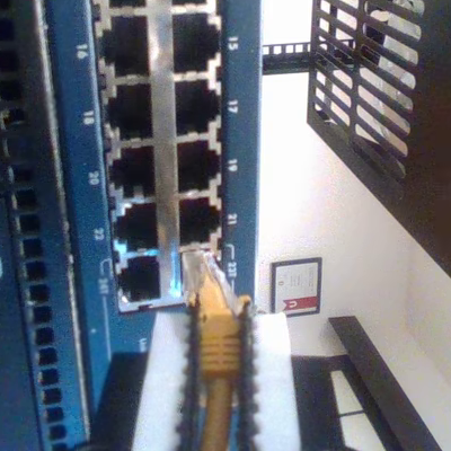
- Does the width of the framed notice exceed 0.7 m? (yes/no)
- No
- Let me know the depth of the framed notice. Reply in plain English.
- The distance between the lens and the framed notice is 3.95 m.
